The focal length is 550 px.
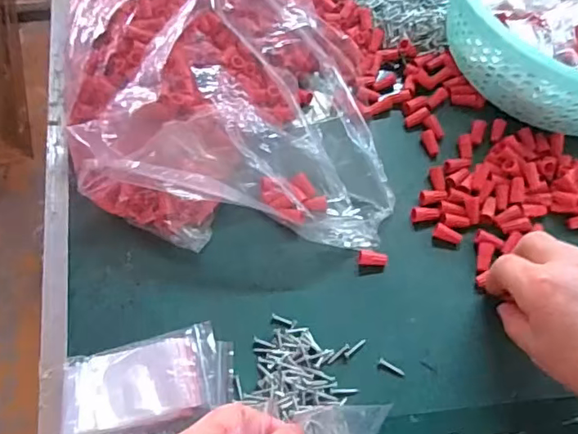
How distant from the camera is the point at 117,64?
1.577 feet

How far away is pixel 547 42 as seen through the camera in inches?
19.48

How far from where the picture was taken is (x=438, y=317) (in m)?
0.430

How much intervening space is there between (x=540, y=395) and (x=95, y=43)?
0.454 meters

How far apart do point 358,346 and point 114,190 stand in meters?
0.233

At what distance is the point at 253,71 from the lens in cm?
51.1

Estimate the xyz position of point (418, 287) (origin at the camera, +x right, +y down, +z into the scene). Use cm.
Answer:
(10.2, 5.6, 44.1)

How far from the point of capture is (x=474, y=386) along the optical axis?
404 millimetres

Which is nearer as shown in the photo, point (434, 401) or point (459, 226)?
point (434, 401)

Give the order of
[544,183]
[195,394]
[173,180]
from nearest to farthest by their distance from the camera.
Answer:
[195,394] → [173,180] → [544,183]

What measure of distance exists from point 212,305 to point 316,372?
9.6 cm

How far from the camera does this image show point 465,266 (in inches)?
17.62

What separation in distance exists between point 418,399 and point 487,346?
6.9 centimetres

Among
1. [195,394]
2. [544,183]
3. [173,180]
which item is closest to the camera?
[195,394]

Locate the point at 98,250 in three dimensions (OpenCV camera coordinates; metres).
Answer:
(-0.160, 0.028, 0.451)

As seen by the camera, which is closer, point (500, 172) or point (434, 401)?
point (434, 401)

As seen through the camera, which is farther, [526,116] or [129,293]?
[526,116]

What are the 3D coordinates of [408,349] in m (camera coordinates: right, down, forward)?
(0.089, 0.099, 0.417)

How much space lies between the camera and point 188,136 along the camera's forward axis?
1.460 ft

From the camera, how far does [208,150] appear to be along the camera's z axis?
461 mm

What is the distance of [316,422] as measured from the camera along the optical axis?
385 millimetres

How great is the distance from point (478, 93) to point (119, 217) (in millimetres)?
345

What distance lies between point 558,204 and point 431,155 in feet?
0.363
